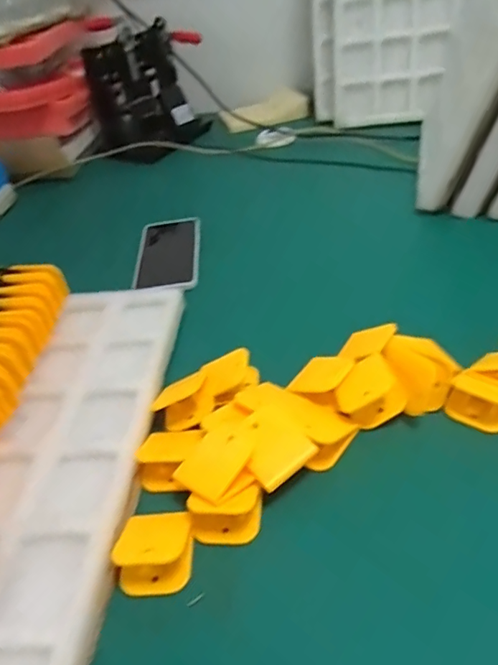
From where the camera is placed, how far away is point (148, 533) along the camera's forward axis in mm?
350

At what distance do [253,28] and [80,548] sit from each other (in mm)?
1021

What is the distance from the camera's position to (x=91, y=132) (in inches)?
38.83

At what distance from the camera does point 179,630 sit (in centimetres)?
39.8

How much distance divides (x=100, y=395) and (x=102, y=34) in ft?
2.560

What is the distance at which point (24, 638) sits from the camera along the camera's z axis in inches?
11.58

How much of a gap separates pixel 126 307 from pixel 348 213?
15.51 inches

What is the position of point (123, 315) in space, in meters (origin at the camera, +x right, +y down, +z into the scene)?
(-0.134, -0.018, 0.540)

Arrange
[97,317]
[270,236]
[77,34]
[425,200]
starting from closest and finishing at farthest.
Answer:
1. [97,317]
2. [425,200]
3. [270,236]
4. [77,34]

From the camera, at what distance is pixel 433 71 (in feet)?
3.023

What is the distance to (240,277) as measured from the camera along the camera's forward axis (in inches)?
28.51

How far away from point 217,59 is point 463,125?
60.7cm

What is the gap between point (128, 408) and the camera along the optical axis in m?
0.433

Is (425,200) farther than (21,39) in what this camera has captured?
No

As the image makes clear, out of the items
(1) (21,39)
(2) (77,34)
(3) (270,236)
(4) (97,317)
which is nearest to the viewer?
(4) (97,317)

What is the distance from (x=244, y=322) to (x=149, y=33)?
0.622 meters

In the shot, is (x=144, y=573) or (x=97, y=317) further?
(x=97, y=317)

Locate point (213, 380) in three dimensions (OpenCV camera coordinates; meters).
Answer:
(-0.032, 0.043, 0.451)

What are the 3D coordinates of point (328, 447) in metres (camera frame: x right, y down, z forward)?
(0.062, 0.090, 0.398)

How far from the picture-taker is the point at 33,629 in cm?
29.9

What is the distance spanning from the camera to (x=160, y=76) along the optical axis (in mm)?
1030

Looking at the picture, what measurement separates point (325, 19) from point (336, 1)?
0.118 feet
